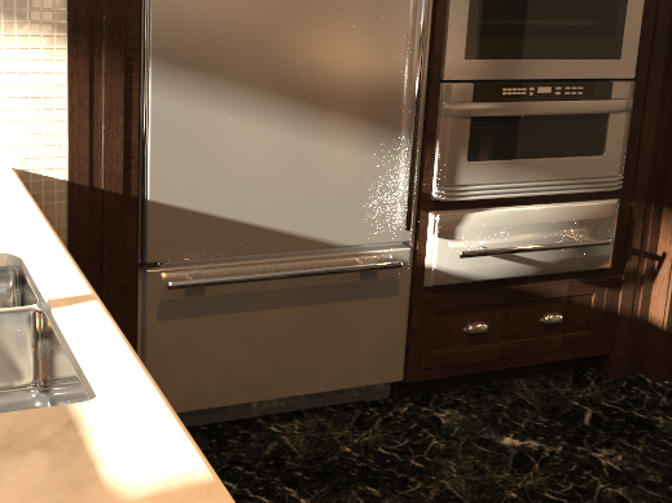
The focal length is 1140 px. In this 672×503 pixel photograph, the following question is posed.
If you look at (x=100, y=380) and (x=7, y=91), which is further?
(x=7, y=91)

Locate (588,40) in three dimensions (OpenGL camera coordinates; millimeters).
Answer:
(846, 707, -3760)

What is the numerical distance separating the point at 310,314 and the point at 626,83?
1.34 metres

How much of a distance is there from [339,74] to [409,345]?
0.98 metres

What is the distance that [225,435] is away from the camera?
3685mm

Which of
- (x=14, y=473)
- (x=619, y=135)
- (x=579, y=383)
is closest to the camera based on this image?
(x=14, y=473)

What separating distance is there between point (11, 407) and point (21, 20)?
3.95 feet

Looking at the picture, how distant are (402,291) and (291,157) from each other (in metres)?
0.63

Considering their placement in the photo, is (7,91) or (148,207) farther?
(148,207)

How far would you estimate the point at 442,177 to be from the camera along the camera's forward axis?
3677 mm

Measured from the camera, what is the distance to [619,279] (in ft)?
13.6

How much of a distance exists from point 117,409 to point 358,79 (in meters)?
1.89

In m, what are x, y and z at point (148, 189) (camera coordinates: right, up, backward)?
(-0.54, 0.18, -3.31)

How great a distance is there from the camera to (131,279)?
3381 mm

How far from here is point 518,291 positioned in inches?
156

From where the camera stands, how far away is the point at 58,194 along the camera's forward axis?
10.5 feet

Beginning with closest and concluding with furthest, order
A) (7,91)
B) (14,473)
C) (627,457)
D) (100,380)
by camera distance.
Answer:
(14,473)
(100,380)
(7,91)
(627,457)

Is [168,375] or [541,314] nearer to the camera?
[168,375]

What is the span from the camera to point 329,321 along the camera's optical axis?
3694 mm

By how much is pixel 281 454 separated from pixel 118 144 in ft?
3.56

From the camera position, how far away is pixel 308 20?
3.35m

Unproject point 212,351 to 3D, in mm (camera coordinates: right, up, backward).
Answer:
(-375, -304, -3559)

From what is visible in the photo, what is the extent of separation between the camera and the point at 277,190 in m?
3.48
